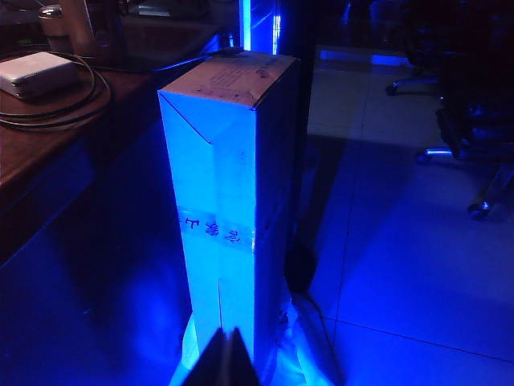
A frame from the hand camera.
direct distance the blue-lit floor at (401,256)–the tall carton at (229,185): 1.01 m
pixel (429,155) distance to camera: 1.74 m
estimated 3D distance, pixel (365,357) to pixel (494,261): 0.62 m
